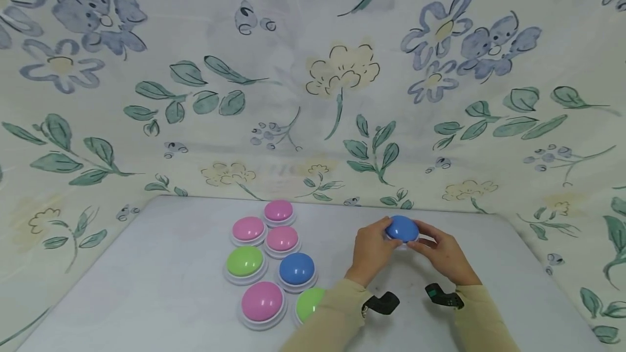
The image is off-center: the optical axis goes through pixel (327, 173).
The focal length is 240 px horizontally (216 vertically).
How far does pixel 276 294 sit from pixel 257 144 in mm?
344

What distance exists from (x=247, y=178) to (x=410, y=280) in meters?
0.464

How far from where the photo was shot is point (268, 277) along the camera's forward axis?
48.9 cm

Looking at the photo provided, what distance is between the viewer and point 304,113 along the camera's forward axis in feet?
1.581

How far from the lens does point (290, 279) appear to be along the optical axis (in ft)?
1.570

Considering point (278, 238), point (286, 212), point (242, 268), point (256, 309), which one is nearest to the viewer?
point (256, 309)

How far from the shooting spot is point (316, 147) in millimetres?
541

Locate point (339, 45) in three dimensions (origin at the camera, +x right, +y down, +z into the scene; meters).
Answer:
(0.021, -0.241, 0.400)

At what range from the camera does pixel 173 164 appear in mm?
571

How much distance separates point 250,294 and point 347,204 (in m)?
0.344

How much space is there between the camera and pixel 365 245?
437 mm

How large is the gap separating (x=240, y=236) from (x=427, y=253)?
0.412m

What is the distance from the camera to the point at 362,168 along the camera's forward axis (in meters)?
0.583

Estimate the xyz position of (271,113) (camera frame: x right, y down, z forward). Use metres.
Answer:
(-0.113, -0.139, 0.482)

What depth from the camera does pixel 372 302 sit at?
1.282ft

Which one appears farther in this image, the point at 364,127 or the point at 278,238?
the point at 278,238

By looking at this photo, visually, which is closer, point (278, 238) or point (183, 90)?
point (183, 90)

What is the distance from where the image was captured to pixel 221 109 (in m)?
0.468

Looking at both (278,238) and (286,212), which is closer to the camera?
(278,238)

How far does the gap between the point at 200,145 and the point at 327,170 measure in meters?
0.301

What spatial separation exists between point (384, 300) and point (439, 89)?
43.4 cm

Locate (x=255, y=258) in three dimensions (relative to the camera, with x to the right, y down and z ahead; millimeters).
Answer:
(-153, 198, 506)

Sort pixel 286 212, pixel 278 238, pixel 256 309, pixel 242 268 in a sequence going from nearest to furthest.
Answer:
pixel 256 309, pixel 242 268, pixel 278 238, pixel 286 212
